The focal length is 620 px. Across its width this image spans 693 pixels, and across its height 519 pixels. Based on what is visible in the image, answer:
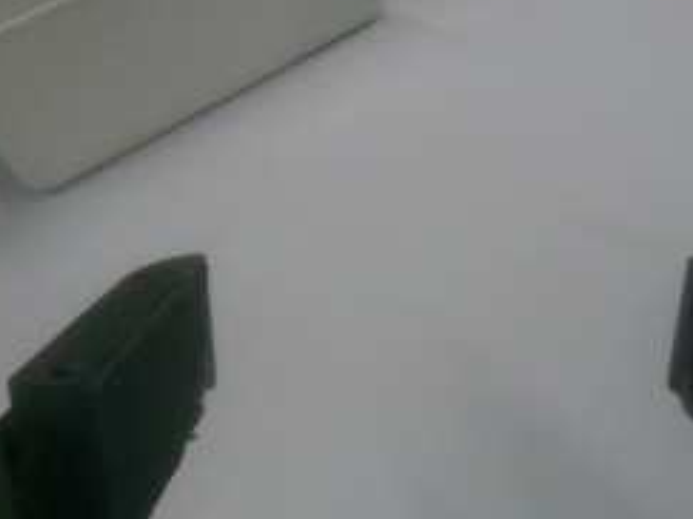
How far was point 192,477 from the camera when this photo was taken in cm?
22.2

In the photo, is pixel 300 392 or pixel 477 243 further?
pixel 477 243

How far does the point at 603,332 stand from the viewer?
218 millimetres

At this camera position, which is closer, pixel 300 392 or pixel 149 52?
pixel 300 392

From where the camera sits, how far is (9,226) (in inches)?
14.16

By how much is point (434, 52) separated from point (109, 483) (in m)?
0.358

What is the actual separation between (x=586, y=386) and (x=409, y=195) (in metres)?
0.127

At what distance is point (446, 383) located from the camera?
0.221m

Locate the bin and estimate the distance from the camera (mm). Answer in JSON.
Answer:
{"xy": [138, 35], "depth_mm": 348}

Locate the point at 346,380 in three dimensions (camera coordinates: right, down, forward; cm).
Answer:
(0.0, 4.5, 23.3)

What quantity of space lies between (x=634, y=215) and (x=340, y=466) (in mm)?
156

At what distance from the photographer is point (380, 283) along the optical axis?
0.262 m

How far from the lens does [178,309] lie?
0.084 metres

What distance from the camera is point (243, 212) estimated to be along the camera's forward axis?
317 mm

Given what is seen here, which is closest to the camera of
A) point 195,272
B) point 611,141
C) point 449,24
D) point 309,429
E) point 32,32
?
point 195,272

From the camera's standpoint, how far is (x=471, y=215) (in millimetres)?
276

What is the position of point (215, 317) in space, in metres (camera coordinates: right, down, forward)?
(-0.056, 0.025, 0.271)

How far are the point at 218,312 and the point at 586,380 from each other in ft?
0.505
